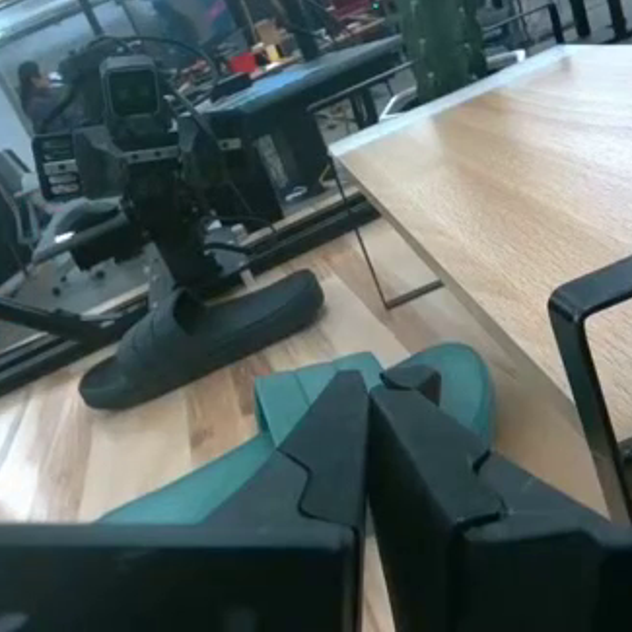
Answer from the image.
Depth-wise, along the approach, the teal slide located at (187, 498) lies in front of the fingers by 20.7 cm.
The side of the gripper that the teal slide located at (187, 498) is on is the left.
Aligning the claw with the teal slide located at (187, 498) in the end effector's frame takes 8.0 cm left and 19.1 cm down.
